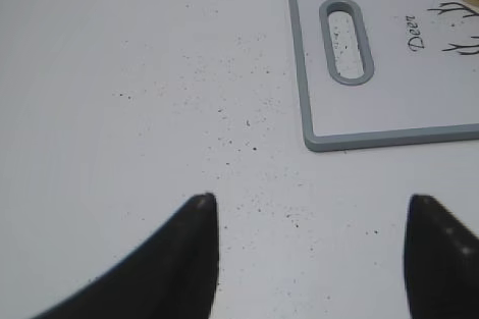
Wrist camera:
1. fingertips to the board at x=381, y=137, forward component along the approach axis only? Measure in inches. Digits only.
10.1
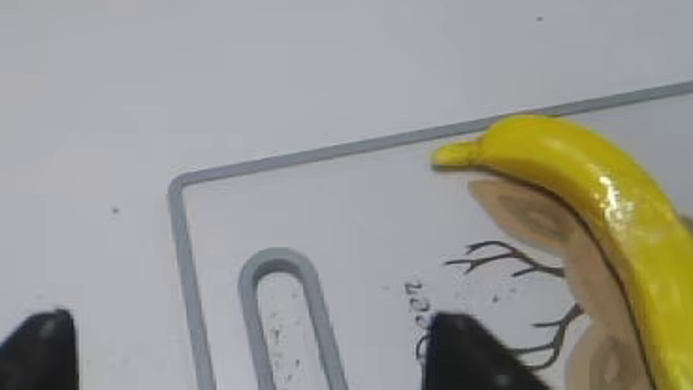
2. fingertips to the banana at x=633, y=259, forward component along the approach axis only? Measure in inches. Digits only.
11.1
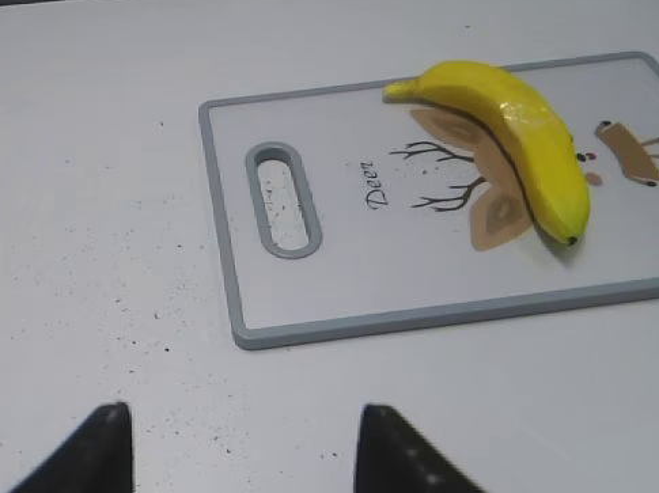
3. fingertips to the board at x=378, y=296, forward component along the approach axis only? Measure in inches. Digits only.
10.7
